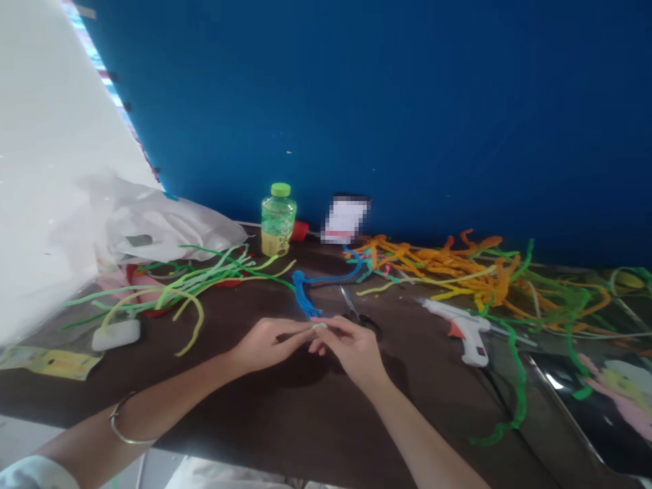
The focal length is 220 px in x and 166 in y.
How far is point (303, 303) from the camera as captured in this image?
0.37 meters

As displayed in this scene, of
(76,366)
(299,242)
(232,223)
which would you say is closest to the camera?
(76,366)

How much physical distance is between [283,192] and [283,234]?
0.11m

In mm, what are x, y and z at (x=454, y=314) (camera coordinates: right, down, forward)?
(217, 161, 421)

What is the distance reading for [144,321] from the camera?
299 mm

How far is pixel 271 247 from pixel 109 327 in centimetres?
30.1

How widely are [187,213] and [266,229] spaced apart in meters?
0.15

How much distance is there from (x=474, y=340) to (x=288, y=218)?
15.62 inches

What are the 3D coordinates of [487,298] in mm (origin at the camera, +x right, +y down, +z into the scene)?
(308, 141, 489)

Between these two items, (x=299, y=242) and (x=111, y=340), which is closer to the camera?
(x=111, y=340)

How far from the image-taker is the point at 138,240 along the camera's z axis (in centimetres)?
33.0

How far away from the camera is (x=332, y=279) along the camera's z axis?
0.43 m

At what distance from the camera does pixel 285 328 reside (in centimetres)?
28.1

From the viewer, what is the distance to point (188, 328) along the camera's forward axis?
0.31 meters

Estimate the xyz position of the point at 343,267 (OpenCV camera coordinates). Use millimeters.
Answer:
(35, 66, 492)

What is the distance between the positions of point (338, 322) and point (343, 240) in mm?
281

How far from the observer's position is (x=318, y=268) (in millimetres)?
472

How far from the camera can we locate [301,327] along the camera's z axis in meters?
0.29

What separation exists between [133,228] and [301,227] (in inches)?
12.52

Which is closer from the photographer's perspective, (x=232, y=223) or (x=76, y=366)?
(x=76, y=366)

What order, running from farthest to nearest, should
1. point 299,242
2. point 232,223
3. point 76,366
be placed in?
point 299,242, point 232,223, point 76,366

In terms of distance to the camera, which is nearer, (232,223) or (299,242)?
(232,223)

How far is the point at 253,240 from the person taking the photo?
50.3 cm
